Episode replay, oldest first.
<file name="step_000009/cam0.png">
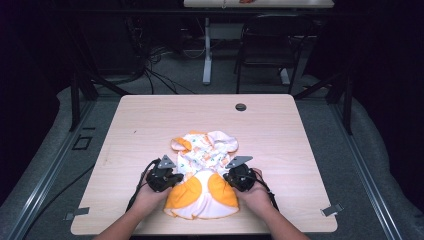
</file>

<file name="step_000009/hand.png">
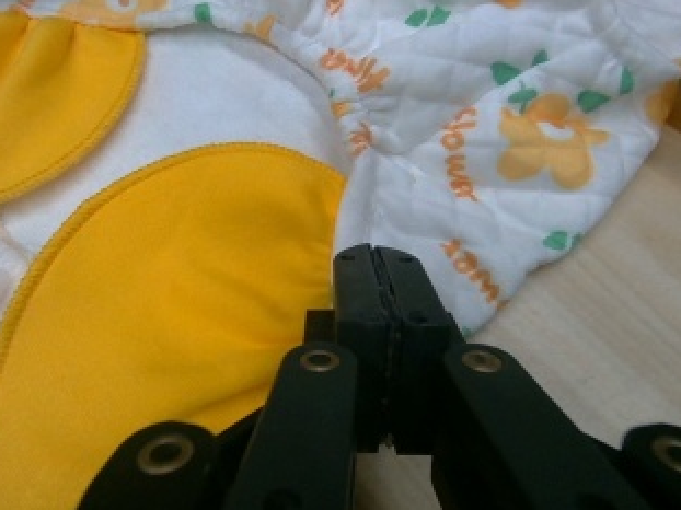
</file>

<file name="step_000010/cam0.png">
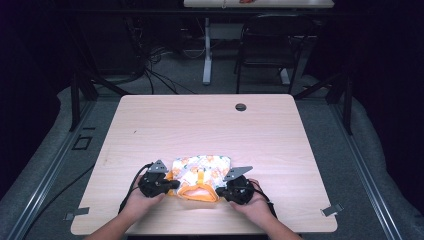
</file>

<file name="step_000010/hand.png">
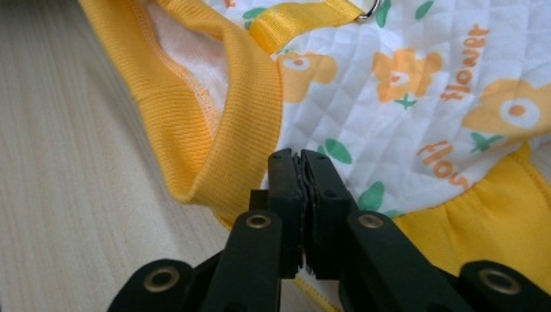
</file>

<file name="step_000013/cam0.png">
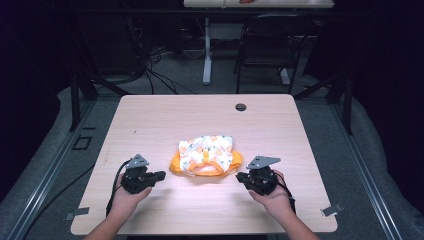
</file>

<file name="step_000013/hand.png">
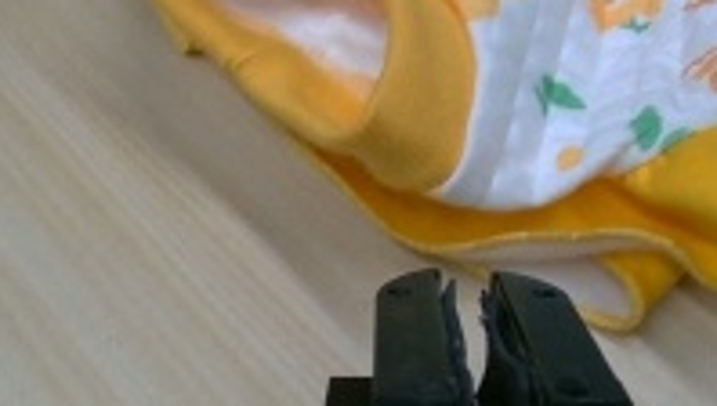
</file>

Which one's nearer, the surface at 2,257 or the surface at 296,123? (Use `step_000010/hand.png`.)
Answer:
The surface at 296,123
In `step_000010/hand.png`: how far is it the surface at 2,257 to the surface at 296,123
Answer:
13.6 centimeters
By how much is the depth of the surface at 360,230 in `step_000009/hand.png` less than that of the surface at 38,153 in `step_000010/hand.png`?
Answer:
4.6 centimeters
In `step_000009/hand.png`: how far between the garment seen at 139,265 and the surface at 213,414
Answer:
3.3 centimeters
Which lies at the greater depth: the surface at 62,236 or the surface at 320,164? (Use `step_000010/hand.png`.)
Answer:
The surface at 62,236
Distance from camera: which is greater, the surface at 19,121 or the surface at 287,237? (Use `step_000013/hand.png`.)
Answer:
The surface at 19,121
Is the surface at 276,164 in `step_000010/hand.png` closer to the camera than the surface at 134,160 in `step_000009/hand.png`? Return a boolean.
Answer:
True
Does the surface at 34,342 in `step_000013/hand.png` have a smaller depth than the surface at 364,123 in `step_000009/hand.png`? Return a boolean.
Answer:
False
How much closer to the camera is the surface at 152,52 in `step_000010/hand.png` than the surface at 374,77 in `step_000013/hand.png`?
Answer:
7.5 centimeters
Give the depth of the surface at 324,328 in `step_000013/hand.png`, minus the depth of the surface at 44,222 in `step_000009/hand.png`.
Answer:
5.6 centimeters
